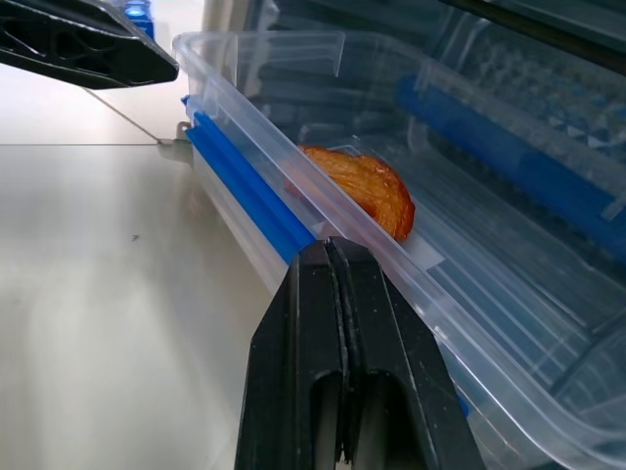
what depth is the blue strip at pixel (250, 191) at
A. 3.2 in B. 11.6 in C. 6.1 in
C
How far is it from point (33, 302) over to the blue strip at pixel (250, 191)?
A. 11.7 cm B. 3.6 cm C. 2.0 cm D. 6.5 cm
A
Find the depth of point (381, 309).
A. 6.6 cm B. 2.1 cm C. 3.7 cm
A
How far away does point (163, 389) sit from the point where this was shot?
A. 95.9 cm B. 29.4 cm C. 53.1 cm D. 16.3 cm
D
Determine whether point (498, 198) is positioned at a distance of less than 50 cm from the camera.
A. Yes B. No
A
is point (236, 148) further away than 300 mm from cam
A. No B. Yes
A
